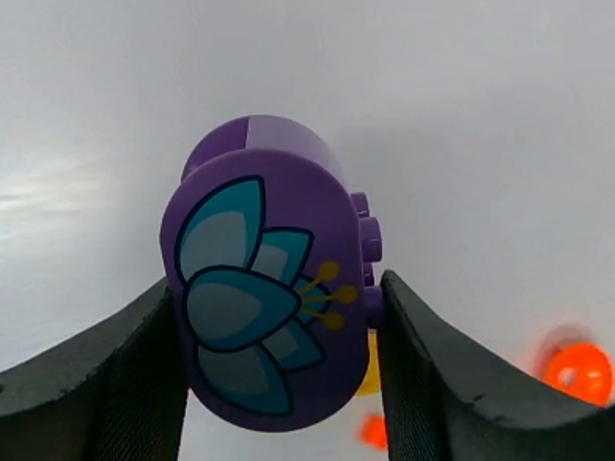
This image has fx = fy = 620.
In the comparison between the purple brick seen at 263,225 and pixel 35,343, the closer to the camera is the purple brick seen at 263,225.
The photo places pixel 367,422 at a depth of 35.1 cm.
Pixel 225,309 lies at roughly 12.6 cm from the camera.
